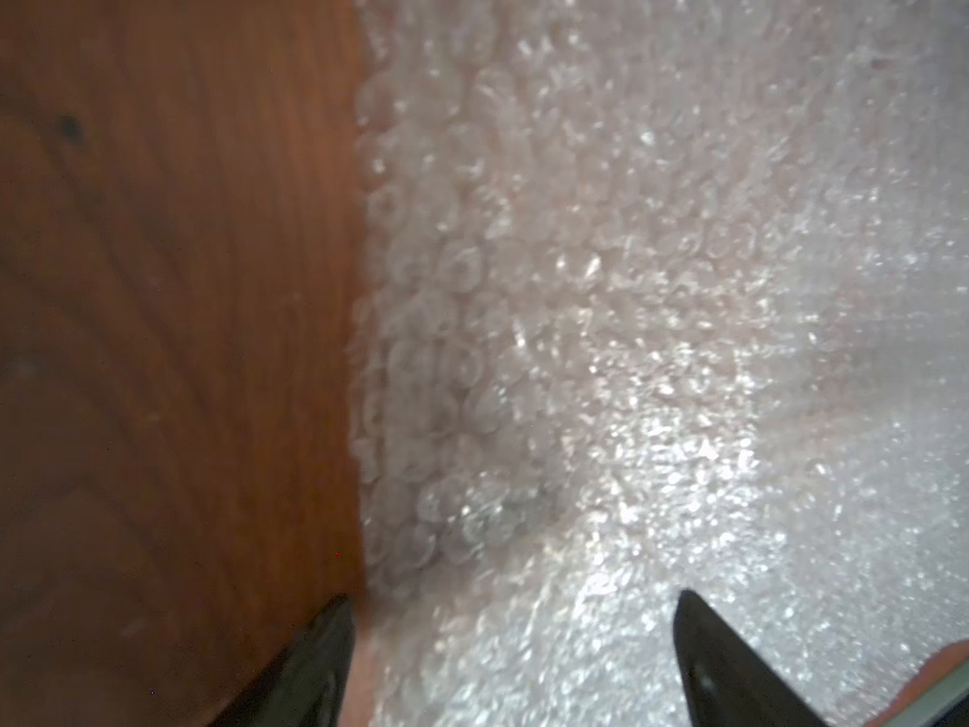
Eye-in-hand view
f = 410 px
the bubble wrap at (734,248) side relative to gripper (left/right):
right
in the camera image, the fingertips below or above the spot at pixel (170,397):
below
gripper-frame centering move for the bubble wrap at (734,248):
right by 58mm, then up by 66mm
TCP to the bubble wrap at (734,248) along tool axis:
49mm
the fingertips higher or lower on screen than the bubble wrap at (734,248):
lower
